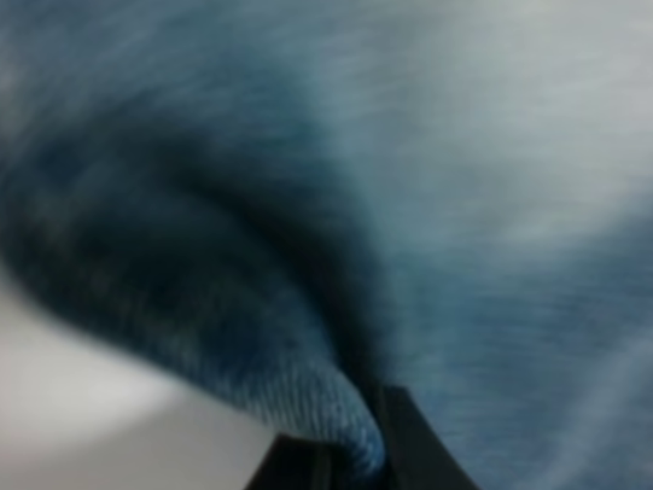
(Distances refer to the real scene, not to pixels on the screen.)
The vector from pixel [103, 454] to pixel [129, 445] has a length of 5 mm.
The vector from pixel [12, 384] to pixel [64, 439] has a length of 16 mm.
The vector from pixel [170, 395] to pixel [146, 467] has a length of 18 mm.
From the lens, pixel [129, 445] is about 144 mm away.
